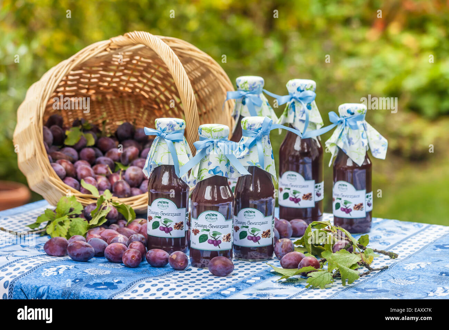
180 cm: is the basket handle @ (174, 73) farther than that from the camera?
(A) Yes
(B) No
(B) No
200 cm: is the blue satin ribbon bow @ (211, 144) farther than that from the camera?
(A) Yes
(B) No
(B) No
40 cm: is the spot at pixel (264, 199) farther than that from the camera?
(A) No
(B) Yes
(B) Yes
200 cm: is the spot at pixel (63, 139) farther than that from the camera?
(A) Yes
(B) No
(B) No
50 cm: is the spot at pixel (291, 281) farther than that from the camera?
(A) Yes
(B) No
(A) Yes
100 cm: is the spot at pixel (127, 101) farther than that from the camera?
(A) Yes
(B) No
(A) Yes
